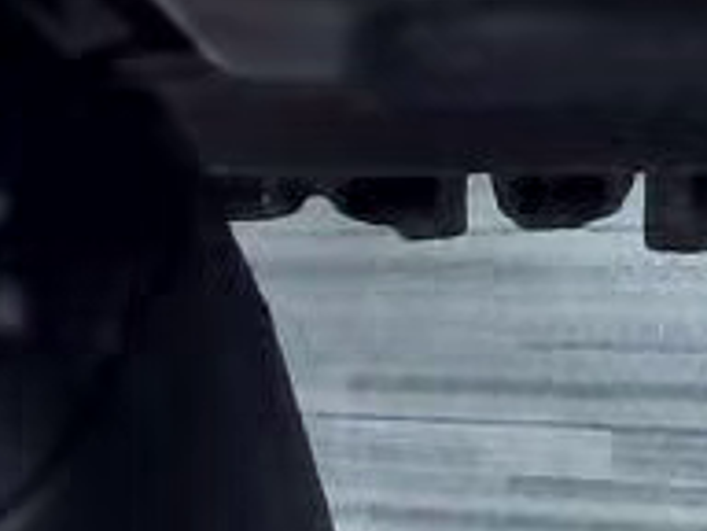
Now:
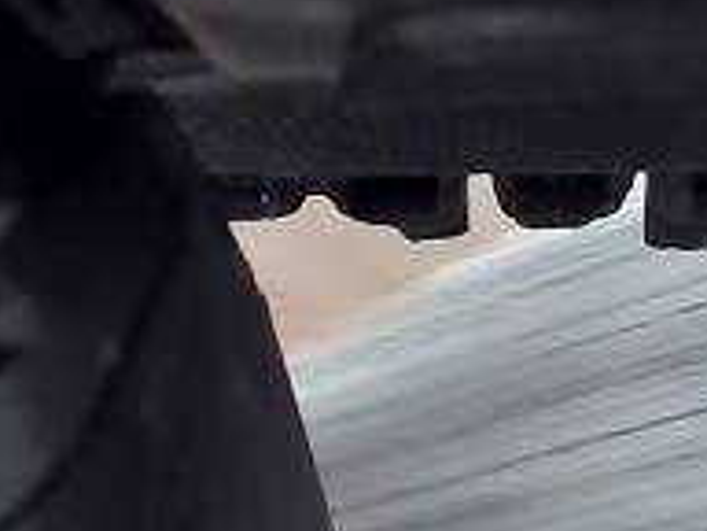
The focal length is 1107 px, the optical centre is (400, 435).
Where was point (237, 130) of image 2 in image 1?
on the gripper
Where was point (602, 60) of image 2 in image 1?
on the gripper
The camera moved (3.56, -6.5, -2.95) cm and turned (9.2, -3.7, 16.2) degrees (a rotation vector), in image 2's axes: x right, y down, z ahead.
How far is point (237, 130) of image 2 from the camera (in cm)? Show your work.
Match in image 1: it moves with the camera, so can't triangulate
Depth ≈ 7.4 cm
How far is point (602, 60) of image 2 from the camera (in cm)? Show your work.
Match in image 1: it moves with the camera, so can't triangulate
Depth ≈ 6.3 cm
